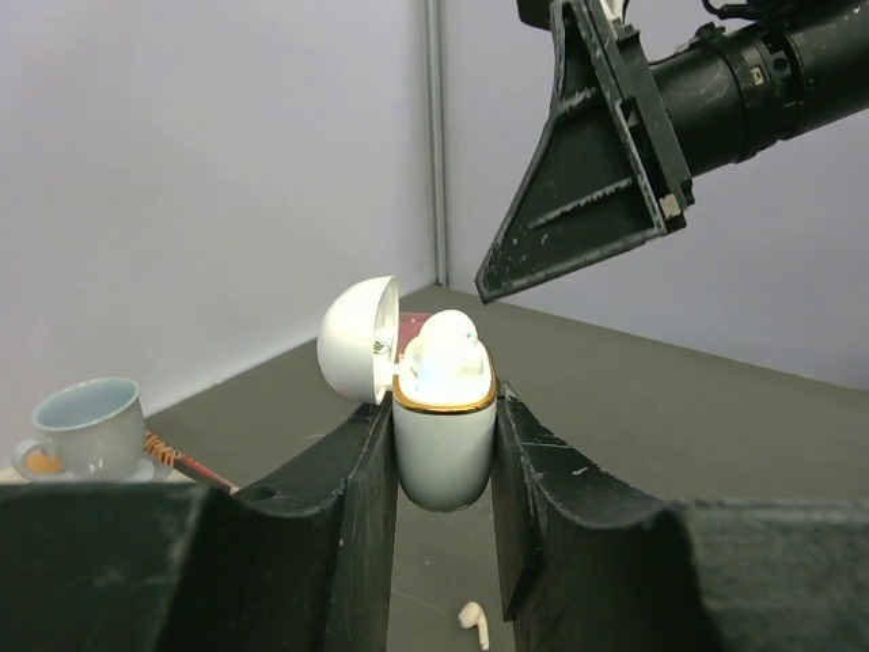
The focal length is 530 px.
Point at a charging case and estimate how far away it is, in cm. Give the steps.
Pixel: (444, 438)
Edge pixels: (351, 286), (487, 480)
Apparent span = √((487 - 351)² + (480 - 286)²) = 237 px
Real span ≈ 5.1 cm
Depth = focal length · real span / apparent span = 530 · 5.1 / 237 = 11.4 cm
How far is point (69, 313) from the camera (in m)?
0.570
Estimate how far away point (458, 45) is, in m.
0.866
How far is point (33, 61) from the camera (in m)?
0.498
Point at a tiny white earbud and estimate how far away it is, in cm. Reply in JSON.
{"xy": [471, 617], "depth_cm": 36.9}
